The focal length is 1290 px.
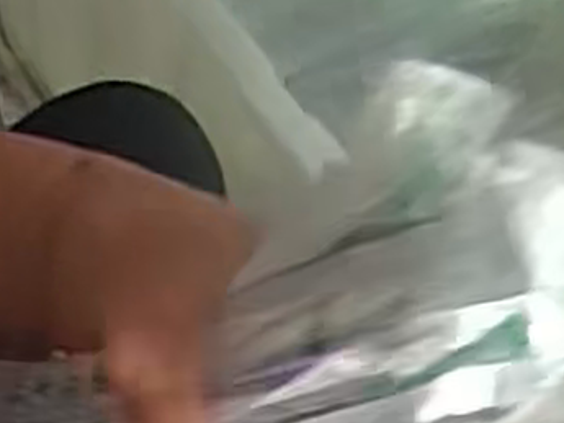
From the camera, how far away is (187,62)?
3.584 feet

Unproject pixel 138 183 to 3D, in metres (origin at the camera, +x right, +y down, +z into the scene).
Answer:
(-0.039, -0.008, 0.353)

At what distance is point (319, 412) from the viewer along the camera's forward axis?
27.5 cm

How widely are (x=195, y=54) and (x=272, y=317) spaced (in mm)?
823

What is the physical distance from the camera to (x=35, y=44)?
112.9cm

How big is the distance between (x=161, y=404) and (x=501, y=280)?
0.093 meters

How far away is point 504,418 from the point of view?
256mm

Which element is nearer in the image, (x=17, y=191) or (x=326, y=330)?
(x=326, y=330)

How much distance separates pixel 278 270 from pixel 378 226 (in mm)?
30

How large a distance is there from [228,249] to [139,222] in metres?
0.037

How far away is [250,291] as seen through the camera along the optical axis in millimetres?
295

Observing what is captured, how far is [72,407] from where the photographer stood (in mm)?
329

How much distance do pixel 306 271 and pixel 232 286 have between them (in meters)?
0.021

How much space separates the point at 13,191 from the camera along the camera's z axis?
1.215ft

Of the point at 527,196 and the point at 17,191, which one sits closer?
the point at 527,196

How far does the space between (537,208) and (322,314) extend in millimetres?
49

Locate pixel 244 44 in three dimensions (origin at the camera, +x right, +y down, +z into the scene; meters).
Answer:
(-0.030, -0.130, 1.030)

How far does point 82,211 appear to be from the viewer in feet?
1.163

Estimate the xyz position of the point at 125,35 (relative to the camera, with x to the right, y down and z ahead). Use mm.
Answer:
(-130, -147, 1078)

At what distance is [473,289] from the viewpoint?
0.239m
